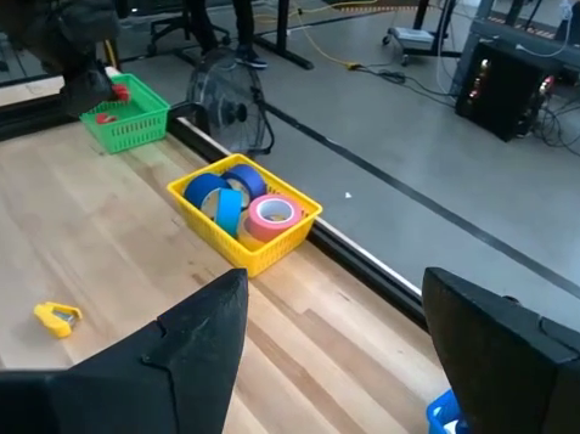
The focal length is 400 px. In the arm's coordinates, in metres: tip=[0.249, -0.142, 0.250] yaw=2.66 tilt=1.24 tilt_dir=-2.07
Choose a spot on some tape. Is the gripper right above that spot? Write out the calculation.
Tape: at (241, 176)
Spot straight below the gripper: below the picture
Gap right in the picture ≈ -0.080 m
Gap up in the picture ≈ 0.330 m
Picture right, in the arm's axes = (cos(yaw), sin(yaw)) = (cos(2.66), sin(2.66)) = (-0.886, 0.463)
Picture up, in the arm's axes = (-sin(yaw), cos(yaw)) = (-0.463, -0.886)
Move = gap right · picture right + gap up · picture up = -0.080 · (-0.886, 0.463) + 0.330 · (-0.463, -0.886) = (-0.082, -0.329) m
Target = tip + move = (0.249, -0.142) + (-0.082, -0.329) = (0.167, -0.471) m
Distance to move = √((-0.082)² + (-0.329)²) = 0.339 m
Lined up (within 0.02 m)? 0.339 ≥ 0.02, so no
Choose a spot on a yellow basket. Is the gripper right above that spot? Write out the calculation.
Yellow basket: at (241, 255)
Spot straight below the gripper: below the picture
Gap right in the picture ≈ -0.066 m
Gap up in the picture ≈ 0.218 m
Picture right, in the arm's axes = (cos(yaw), sin(yaw)) = (cos(2.66), sin(2.66)) = (-0.886, 0.463)
Picture up, in the arm's axes = (-sin(yaw), cos(yaw)) = (-0.463, -0.886)
Move = gap right · picture right + gap up · picture up = -0.066 · (-0.886, 0.463) + 0.218 · (-0.463, -0.886) = (-0.042, -0.224) m
Target = tip + move = (0.249, -0.142) + (-0.042, -0.224) = (0.207, -0.366) m
Distance to move = √((-0.042)² + (-0.224)²) = 0.228 m
Lined up (within 0.02 m)? 0.228 ≥ 0.02, so no
